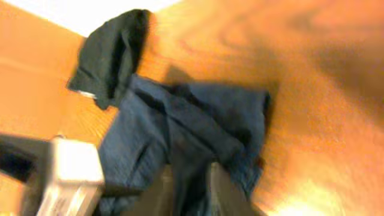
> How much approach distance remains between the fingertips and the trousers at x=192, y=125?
Still 13.1 cm.
